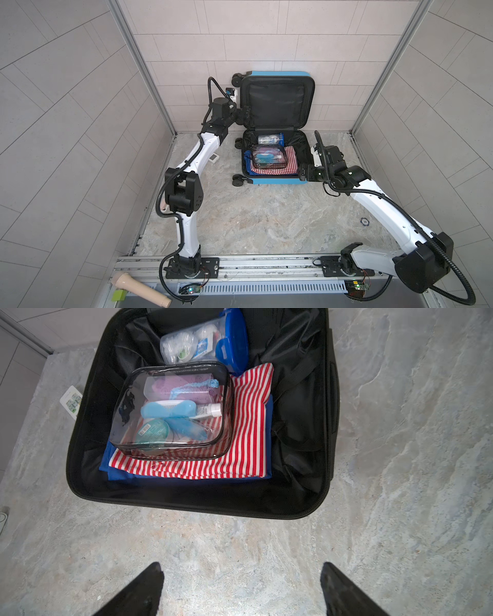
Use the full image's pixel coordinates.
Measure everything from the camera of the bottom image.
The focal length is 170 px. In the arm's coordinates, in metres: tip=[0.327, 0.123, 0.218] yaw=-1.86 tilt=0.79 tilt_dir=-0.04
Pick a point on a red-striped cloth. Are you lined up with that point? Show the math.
Red-striped cloth: at (248, 435)
Where the gripper would land if it went straight down: (267, 541)
Error right in the picture ≈ -0.013 m
Error up in the picture ≈ 0.141 m
Picture right, in the arm's axes = (cos(yaw), sin(yaw)) = (cos(-1.86), sin(-1.86)) = (-0.285, -0.958)
Picture up, in the arm's axes = (-sin(yaw), cos(yaw)) = (0.958, -0.285)
Move = error right × picture right + error up × picture up = -0.013 × (-0.285, -0.958) + 0.141 × (0.958, -0.285) = (0.139, -0.028) m
Goal = tip + move = (0.327, 0.123) + (0.139, -0.028) = (0.466, 0.095) m
Length of the move = √(0.139² + (-0.028)²) = 0.142 m
Lined up (within 0.02 m)? 0.142 ≥ 0.02, so no
